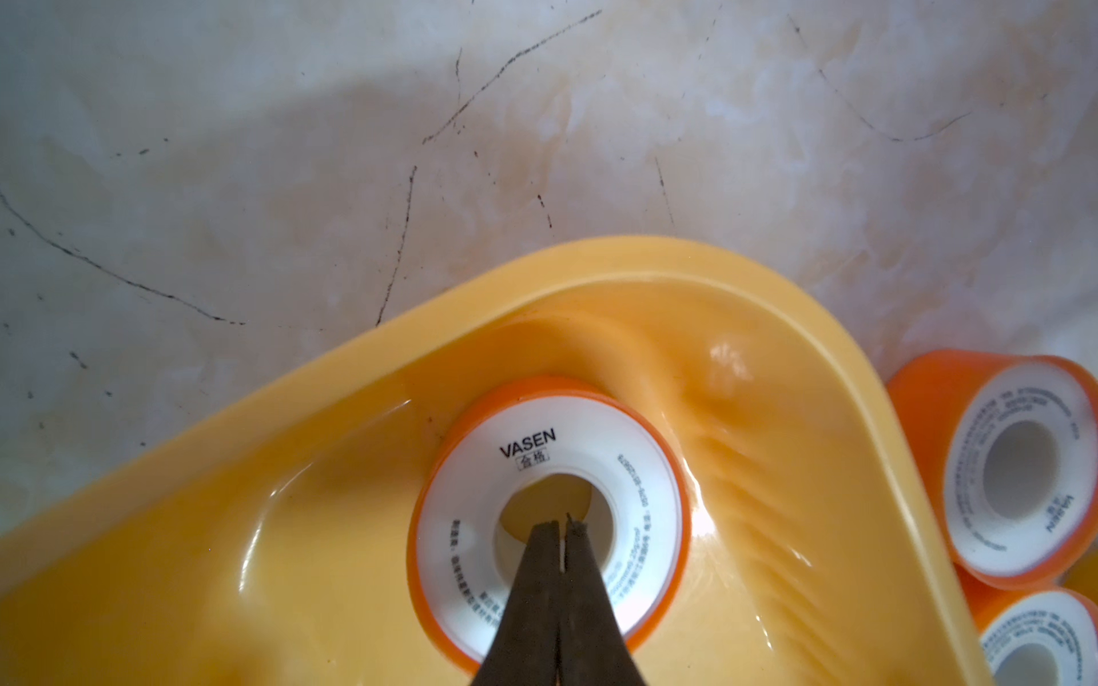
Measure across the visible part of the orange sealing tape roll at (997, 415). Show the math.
Physical size ≈ 7.1 cm
Edges: (992, 354), (992, 586)
Size in the image = 586 − 354 = 232 px
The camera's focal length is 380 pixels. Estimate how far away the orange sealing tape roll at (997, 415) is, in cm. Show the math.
Depth = focal length × physical size ÷ size in the image = 380 × 7.1 ÷ 232 = 11.6 cm
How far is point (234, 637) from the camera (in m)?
0.105
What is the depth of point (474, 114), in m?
0.107
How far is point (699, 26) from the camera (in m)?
0.115
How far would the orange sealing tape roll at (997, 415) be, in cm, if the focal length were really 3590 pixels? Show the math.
Depth = focal length × physical size ÷ size in the image = 3590 × 7.1 ÷ 232 = 109.9 cm
